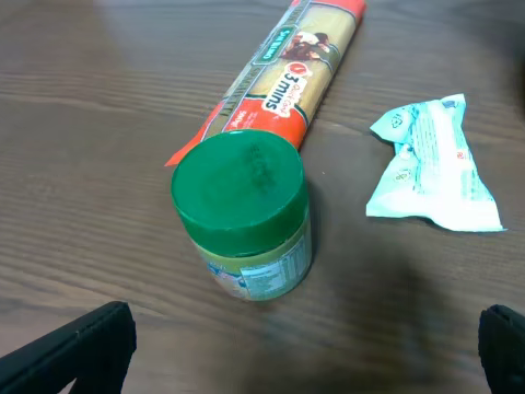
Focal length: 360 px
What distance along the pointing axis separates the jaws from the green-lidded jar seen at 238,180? ~0.086 metres
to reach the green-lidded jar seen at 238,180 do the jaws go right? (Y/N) N
